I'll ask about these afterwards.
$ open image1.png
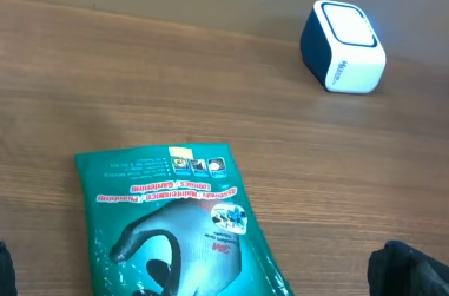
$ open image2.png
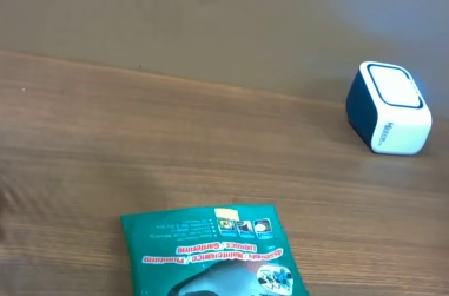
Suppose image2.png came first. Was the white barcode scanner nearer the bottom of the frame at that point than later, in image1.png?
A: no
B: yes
B
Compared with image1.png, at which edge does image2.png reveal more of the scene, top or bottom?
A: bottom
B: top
B
